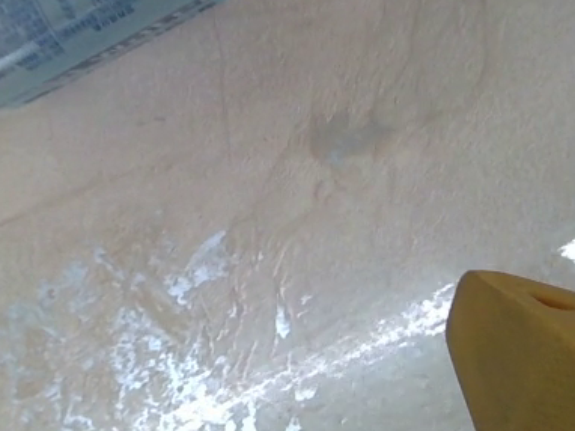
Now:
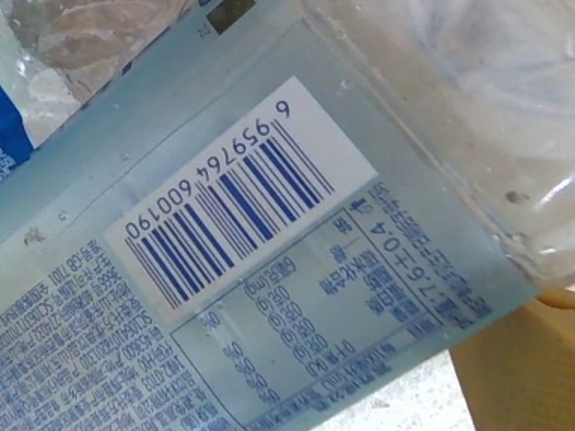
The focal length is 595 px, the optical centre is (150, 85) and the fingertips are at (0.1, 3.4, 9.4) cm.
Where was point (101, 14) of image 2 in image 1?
out of view
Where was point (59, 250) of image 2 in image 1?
out of view
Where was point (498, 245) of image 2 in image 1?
out of view
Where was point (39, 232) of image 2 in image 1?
out of view
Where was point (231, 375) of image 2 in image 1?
[53, 3]
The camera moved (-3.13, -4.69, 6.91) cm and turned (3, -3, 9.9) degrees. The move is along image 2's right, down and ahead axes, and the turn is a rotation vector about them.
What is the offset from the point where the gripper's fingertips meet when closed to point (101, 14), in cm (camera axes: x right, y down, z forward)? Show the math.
In image 1: out of view, so can't triangulate
Estimated depth ~ 10.5 cm
Right of the camera = (x - centre x) * depth / focal length = (101 - 150) * 10.5 / 595 = -0.9 cm
Down from the camera = (y - centre y) * depth / focal length = (14 - 85) * 10.5 / 595 = -1.3 cm
From the fingertips = (right, down, depth) - fingertips = (-0.9, -1.3, 10.5) - (0.1, 3.4, 9.4) = (-1.0, -4.7, 1.1) cm
Between the fingers? no
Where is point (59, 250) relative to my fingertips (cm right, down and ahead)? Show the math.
In image 1: out of view, so can't triangulate
Estimated depth ~ 8.2 cm
Right of the camera = (x - centre x) * depth / focal length = (59 - 150) * 8.2 / 595 = -1.3 cm
Down from the camera = (y - centre y) * depth / focal length = (250 - 85) * 8.2 / 595 = 2.3 cm
From the fingertips = (right, down, depth) - fingertips = (-1.3, 2.3, 8.2) - (0.1, 3.4, 9.4) = (-1.4, -1.1, -1.2) cm
Between the fingers? maybe
